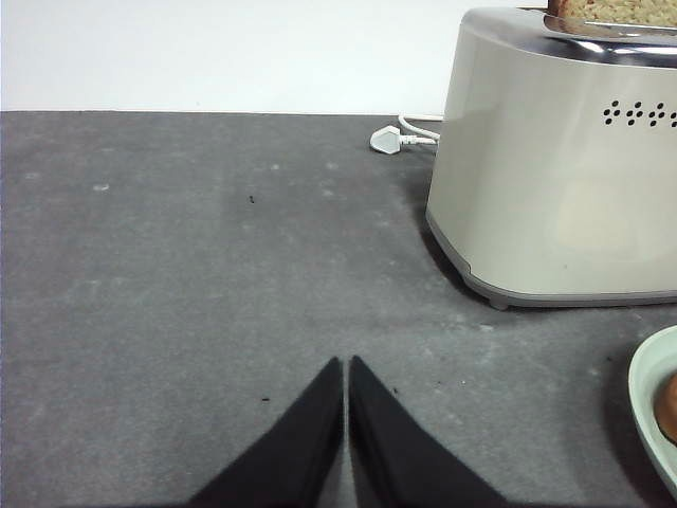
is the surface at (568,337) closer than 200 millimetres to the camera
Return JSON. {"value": false}
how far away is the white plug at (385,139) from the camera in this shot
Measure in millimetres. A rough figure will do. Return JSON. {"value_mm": 608}
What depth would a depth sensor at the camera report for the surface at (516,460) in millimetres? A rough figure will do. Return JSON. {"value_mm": 248}
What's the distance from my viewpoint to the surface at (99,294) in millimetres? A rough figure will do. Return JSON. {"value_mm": 336}
